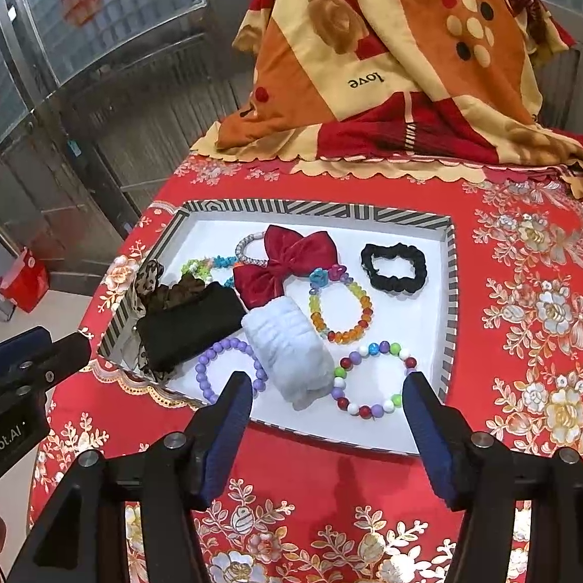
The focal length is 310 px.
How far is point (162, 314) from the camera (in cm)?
25.9
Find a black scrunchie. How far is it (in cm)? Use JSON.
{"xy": [385, 283], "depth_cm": 28.4}
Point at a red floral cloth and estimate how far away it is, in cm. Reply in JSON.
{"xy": [557, 361], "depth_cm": 22.9}
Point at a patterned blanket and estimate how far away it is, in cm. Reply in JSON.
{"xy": [391, 50], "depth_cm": 37.3}
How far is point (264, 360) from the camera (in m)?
0.236
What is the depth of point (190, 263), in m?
0.336
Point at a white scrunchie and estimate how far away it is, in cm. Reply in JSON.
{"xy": [289, 350], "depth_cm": 23.0}
